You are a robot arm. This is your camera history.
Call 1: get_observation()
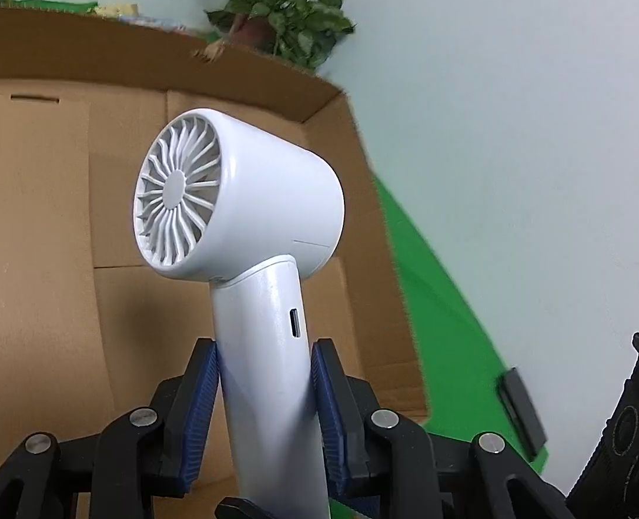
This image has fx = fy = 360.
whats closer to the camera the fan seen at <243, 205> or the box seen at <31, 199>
the fan

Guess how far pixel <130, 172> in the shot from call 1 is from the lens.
25.8 centimeters

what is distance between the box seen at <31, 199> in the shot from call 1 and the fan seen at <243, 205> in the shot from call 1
14.4 centimeters

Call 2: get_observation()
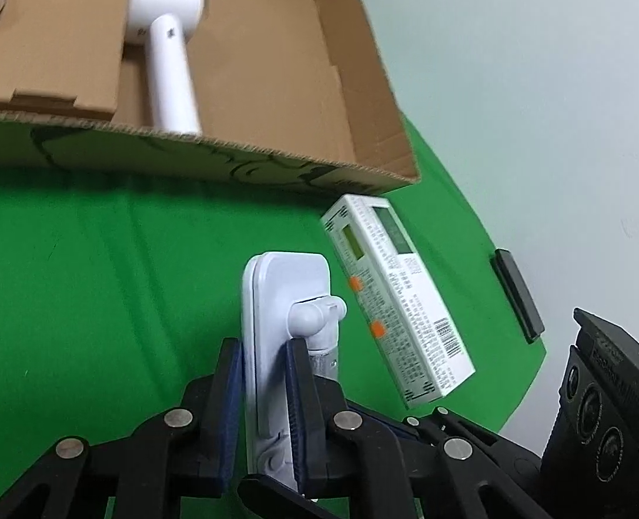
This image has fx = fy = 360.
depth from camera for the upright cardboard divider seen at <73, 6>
13.8 centimeters

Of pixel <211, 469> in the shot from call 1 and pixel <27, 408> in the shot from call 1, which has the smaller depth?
pixel <27, 408> in the shot from call 1

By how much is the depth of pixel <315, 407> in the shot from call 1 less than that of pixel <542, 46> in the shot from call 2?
44.3 centimeters

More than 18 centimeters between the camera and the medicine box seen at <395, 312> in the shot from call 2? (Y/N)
Y

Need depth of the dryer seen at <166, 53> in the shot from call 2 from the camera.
20.6 centimeters

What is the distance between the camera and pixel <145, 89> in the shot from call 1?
28.4 centimeters

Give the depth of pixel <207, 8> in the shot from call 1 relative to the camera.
86.8 centimeters

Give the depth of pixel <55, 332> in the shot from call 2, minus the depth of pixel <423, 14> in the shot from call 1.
-54.8 centimeters

